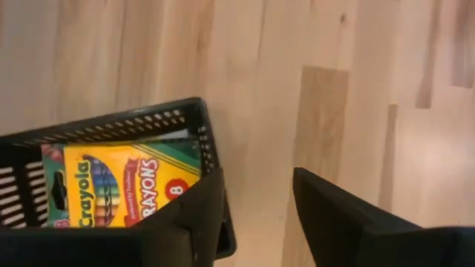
From the wrist cam's viewpoint, getting the tool on the yellow-and-green crayon box near x=127, y=188 means going down.
The left/right gap between the gripper fingers and the yellow-and-green crayon box near x=127, y=188 measures 9.3 cm to the left.
The fingertips would draw level with the yellow-and-green crayon box near x=127, y=188 after a forward move of 5.6 cm.
